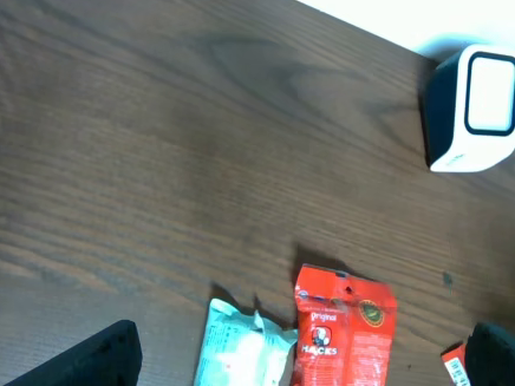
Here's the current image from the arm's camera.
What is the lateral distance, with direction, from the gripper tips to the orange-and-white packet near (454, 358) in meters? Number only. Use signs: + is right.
0.165
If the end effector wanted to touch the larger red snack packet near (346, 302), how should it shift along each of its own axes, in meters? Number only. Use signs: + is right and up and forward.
0.043, -0.163, 0.208
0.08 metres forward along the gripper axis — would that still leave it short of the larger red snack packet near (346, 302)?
yes
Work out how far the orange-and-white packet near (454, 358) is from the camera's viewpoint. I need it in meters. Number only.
0.410
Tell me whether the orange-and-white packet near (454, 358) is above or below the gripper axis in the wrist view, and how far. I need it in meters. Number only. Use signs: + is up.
-0.254
